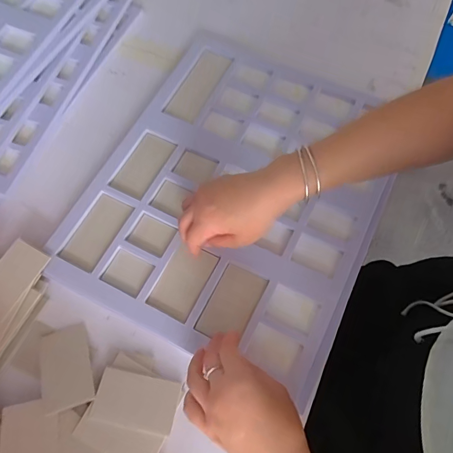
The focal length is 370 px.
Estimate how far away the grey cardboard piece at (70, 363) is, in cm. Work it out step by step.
Edges: (59, 328), (69, 409)
Physical size ~ 9.1 cm
Size in pixels = sqrt((69 - 59)**2 + (409 - 328)**2) = 82 px
Distance from the camera = focal length * physical size / size in pixels = 370 * 9.1 / 82 = 41.1 cm
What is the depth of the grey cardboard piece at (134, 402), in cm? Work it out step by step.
Edges: (96, 392), (175, 411)
Physical size ~ 8.9 cm
Size in pixels = sqrt((175 - 96)**2 + (411 - 392)**2) = 81 px
Distance from the camera = focal length * physical size / size in pixels = 370 * 8.9 / 81 = 40.7 cm
